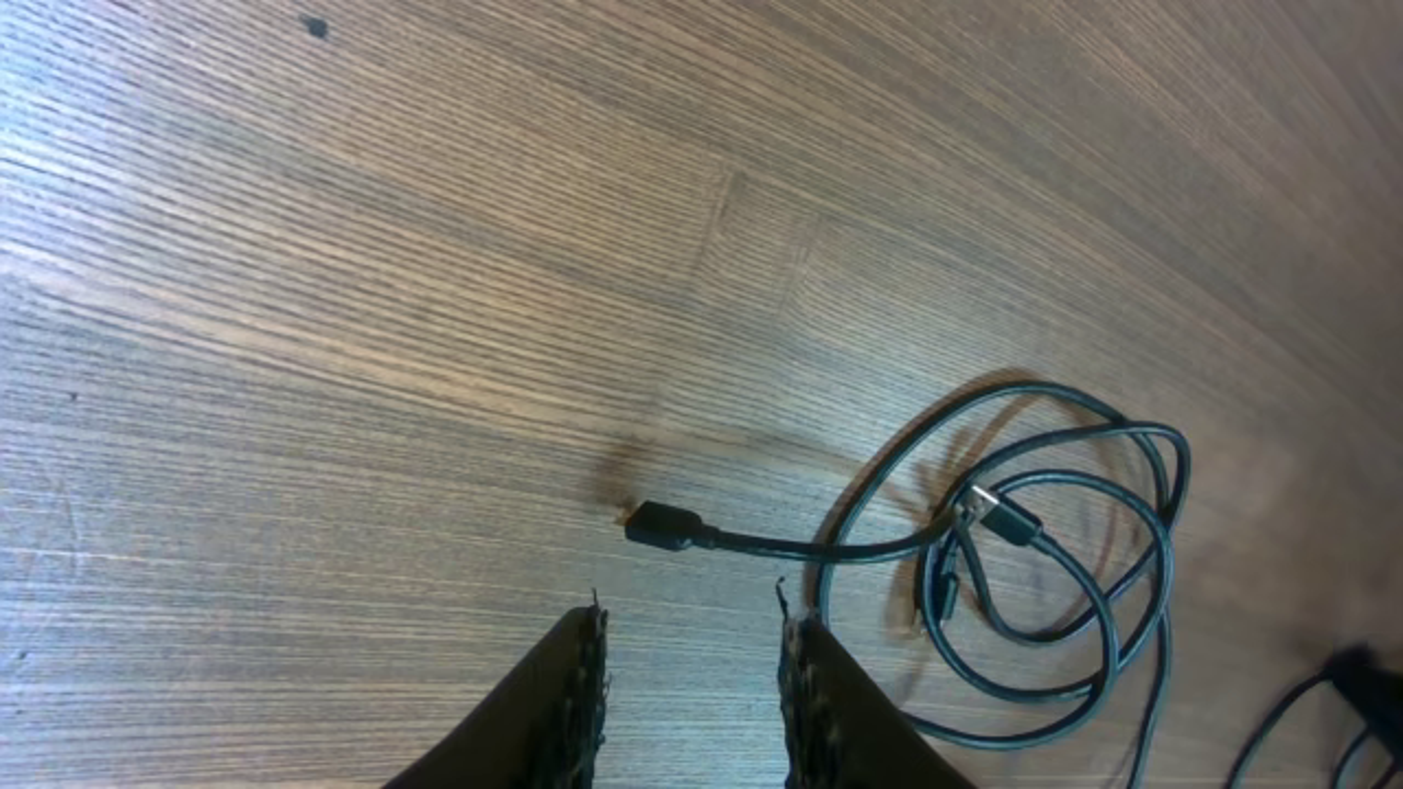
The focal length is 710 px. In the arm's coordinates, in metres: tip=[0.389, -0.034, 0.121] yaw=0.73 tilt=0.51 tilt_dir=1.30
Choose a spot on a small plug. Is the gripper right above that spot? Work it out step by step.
Small plug: at (665, 527)
Going straight down, the gripper lands at: (508, 429)
Gap right in the image ~ 0.048 m
Gap up in the image ~ -0.036 m
Image right, in the arm's axes = (cos(yaw), sin(yaw)) = (cos(0.73), sin(0.73)) = (0.745, 0.667)
Image up, in the arm's axes = (-sin(yaw), cos(yaw)) = (-0.667, 0.745)
Move = gap right * image right + gap up * image up = 0.048 * (0.745, 0.667) + (-0.036) * (-0.667, 0.745) = (0.060, 0.005) m
New position = tip + move = (0.389, -0.034) + (0.060, 0.005) = (0.449, -0.029) m
Length of the move = sqrt(0.060**2 + 0.005**2) = 0.060 m
Lined up (within 0.02 m)? 0.060 >= 0.02, so no
